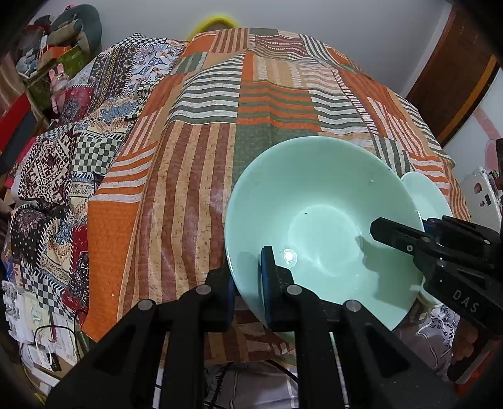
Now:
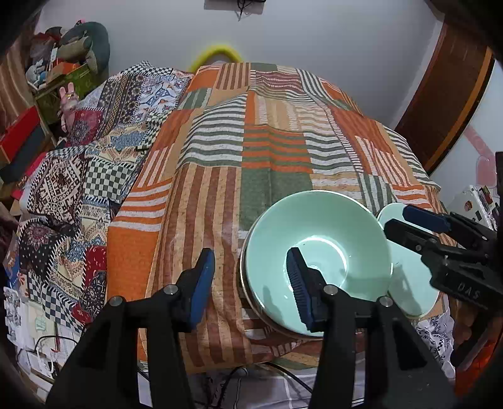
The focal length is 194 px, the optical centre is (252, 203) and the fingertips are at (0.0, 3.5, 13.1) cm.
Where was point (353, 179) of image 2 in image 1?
[368, 140]
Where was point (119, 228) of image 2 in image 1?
[99, 202]
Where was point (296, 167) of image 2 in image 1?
[301, 124]
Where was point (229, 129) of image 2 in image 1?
[223, 85]
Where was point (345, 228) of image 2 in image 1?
[357, 193]
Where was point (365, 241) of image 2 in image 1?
[385, 205]
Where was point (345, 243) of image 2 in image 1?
[358, 210]
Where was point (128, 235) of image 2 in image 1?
[107, 209]
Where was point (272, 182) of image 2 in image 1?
[273, 139]
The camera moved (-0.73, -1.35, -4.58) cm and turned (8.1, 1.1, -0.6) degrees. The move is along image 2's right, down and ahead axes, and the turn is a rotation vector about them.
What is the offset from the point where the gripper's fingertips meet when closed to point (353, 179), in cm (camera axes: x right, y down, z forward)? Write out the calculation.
Match in image 1: (368, 140)
Lens distortion: too large to triangulate
Depth by eye ≈ 28.4 cm
Right of the camera ≈ 16.6 cm
Down from the camera ≈ -3.9 cm
From the fingertips = (right, down, depth) - fingertips = (16.6, -3.9, 28.4) - (0.0, 3.5, 13.1) = (16.6, -7.4, 15.3) cm
Between the fingers? no
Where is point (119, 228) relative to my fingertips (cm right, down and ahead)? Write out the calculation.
Match in image 1: (99, 202)
Lens distortion: too large to triangulate
Depth by eye ≈ 23.4 cm
Right of the camera ≈ -19.4 cm
Down from the camera ≈ 3.7 cm
From the fingertips = (right, down, depth) - fingertips = (-19.4, 3.7, 23.4) - (0.0, 3.5, 13.1) = (-19.4, 0.2, 10.3) cm
Between the fingers? no
